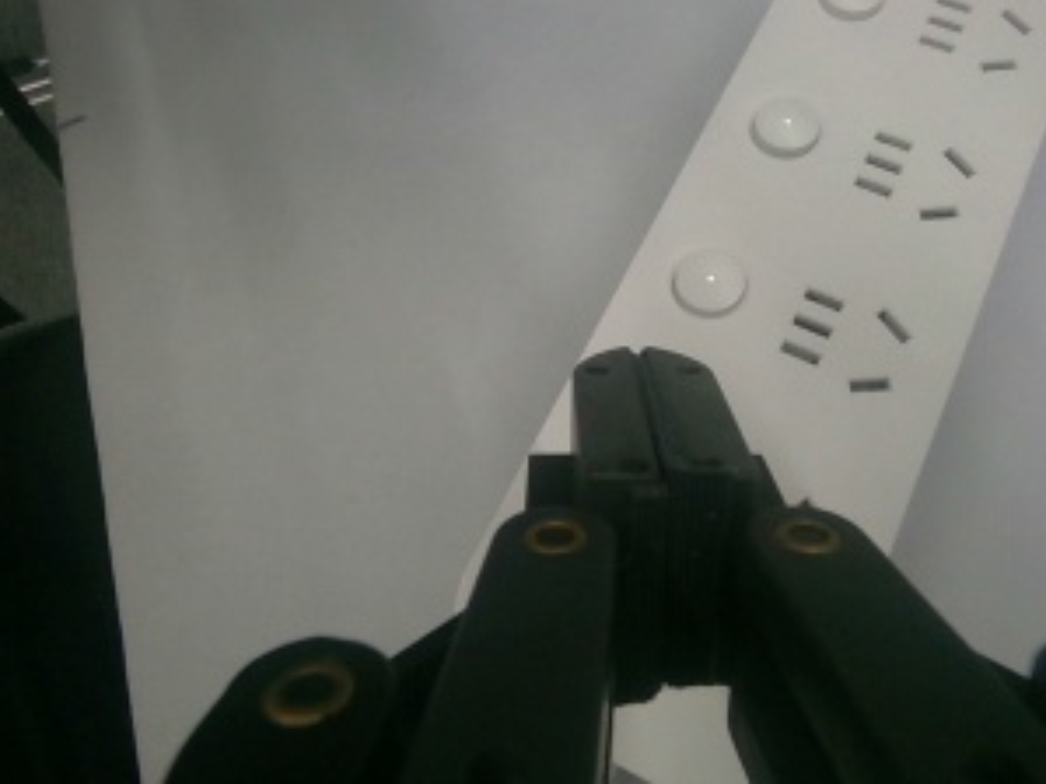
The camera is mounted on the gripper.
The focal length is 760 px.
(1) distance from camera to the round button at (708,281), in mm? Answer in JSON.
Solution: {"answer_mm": 157}
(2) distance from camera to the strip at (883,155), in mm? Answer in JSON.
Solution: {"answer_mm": 166}
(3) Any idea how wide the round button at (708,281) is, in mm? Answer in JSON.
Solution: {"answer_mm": 15}
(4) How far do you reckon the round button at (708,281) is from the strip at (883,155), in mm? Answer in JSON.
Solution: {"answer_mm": 50}
